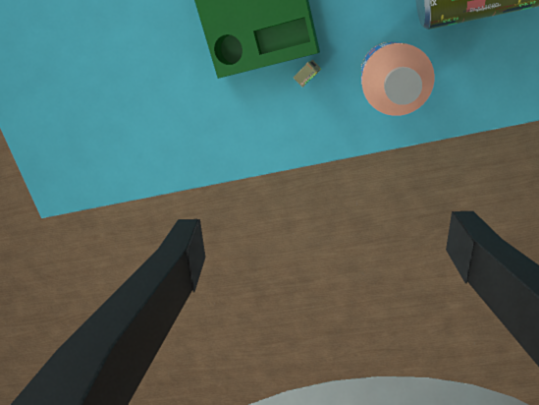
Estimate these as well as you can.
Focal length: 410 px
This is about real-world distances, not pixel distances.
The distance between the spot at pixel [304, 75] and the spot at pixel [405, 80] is 142 mm.
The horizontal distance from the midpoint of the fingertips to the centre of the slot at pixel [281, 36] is 100 mm.
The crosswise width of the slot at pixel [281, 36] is 27 mm.
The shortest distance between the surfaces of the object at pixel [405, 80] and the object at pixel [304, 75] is 47 mm.
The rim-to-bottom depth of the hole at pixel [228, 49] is 26 mm.
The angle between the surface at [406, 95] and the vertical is 90 deg.
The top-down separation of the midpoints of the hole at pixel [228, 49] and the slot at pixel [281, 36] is 64 mm.
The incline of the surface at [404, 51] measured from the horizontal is 57 deg.
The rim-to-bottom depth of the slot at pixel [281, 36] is 14 mm.
